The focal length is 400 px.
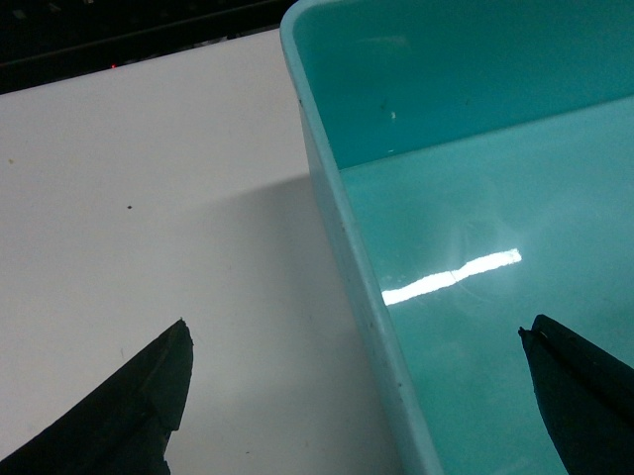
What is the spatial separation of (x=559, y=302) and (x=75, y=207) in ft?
0.827

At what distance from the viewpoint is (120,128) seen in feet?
0.753

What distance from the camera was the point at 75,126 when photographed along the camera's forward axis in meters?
0.229

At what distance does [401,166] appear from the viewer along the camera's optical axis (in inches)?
8.49

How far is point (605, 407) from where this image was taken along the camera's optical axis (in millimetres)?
76

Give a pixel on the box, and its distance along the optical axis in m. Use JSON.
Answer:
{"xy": [475, 198], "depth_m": 0.213}

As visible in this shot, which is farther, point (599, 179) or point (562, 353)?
point (599, 179)

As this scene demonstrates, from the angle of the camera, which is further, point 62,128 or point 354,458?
point 62,128

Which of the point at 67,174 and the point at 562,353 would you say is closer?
the point at 562,353

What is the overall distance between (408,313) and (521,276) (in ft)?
0.204

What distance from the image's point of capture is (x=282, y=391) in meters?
0.180

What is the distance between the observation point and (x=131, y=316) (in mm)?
189

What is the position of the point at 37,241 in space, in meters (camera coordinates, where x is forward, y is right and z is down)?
(0.202, -0.147, -0.003)

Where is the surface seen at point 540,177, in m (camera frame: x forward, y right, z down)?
(0.223, 0.119, -0.039)

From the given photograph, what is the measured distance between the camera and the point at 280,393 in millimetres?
180

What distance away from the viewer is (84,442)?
0.064m

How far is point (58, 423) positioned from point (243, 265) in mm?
134

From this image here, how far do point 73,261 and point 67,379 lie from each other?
0.057 metres
